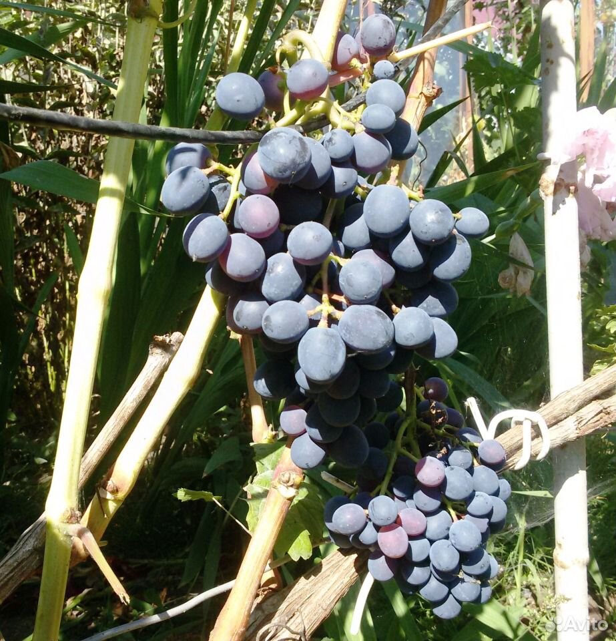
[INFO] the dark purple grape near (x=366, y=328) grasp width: 1.9 cm
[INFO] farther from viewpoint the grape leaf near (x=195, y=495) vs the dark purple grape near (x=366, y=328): the grape leaf
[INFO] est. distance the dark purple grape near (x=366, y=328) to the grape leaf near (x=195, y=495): 18.8 cm
